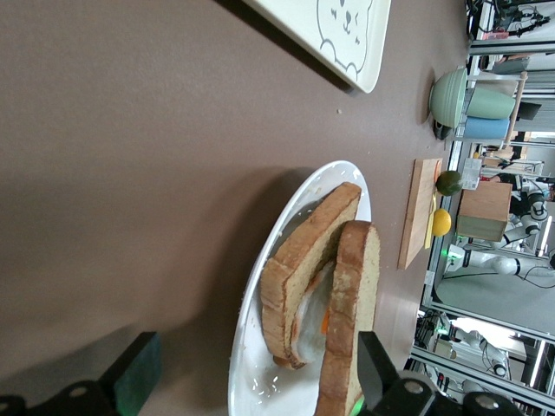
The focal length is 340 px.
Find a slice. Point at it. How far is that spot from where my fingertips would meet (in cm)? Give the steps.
Where the fingertips would meet: pixel (259, 338), depth ≈ 16.4 cm
Slice: pixel (288, 273), depth ≈ 19.1 cm
Ahead = object depth − fingertip depth = 19.1 − 16.4 = 2.7 cm
Right of the fingertips ≈ 1.5 cm
Down from the fingertips ≈ -2.7 cm
Straight-line distance = √(ahead² + right² + down²) = √(2.7² + 1.5² + (-2.7)²) = 4.1 cm
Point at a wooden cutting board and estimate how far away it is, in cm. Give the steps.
Location: (419, 210)
Opposite edges: (404, 269), (428, 160)
Apparent size = √((428 − 404)² + (269 − 160)²) = 112 px
Physical size ≈ 24.4 cm
Depth = focal length × physical size / apparent size = 340 × 24.4 / 112 = 74.1 cm
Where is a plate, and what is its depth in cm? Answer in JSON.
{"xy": [263, 387], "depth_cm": 23.9}
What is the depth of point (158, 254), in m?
0.159
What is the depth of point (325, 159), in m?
0.302
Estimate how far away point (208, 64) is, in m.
0.165
